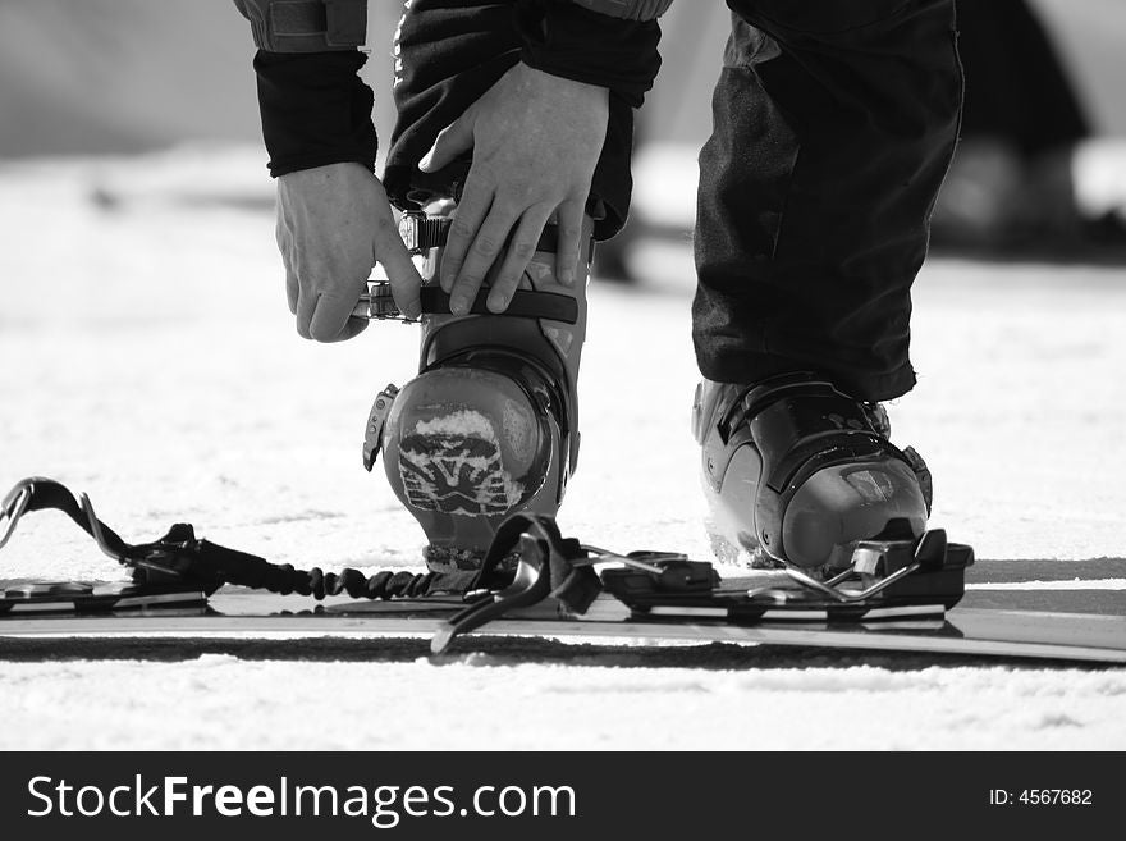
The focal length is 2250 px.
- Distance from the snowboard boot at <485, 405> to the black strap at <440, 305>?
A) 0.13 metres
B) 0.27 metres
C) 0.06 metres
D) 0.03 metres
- A
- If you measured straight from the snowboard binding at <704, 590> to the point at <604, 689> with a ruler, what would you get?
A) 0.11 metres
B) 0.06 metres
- A
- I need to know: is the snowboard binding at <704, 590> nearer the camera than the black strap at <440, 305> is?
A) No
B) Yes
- B
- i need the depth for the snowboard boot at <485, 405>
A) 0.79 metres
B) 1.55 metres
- B
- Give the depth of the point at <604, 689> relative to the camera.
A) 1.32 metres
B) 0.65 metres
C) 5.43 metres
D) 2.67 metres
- A
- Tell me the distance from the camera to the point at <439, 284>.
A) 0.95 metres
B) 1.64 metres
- B
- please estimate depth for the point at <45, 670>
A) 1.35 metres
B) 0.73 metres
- A
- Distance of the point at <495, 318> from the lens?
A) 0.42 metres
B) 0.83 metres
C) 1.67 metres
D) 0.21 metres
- C
